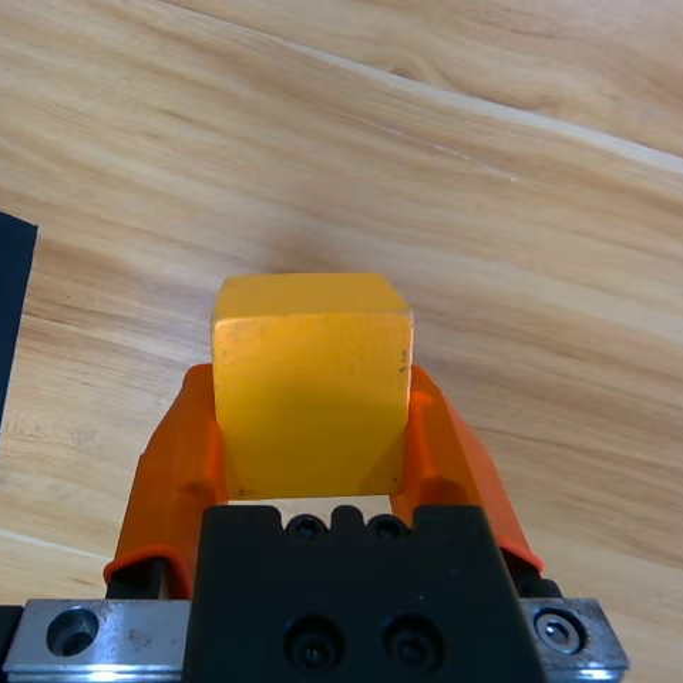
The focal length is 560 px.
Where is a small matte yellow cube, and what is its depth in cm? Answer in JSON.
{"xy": [313, 349], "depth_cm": 10.7}
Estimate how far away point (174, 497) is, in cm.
9.7
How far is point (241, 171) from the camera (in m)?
0.20
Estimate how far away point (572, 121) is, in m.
0.20
